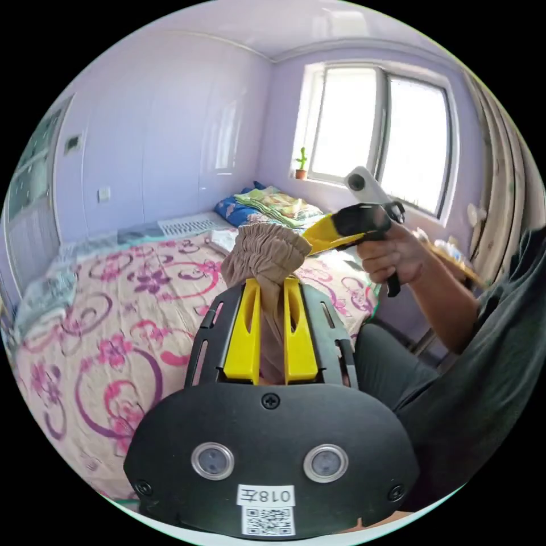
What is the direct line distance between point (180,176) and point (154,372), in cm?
244.0 centimetres.
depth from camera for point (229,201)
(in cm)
212.5 centimetres.
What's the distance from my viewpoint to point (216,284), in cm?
91.5 centimetres.
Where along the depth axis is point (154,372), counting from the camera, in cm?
38.4 centimetres.
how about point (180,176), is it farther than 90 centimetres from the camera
Yes.
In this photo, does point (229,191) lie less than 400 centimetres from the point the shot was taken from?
Yes.
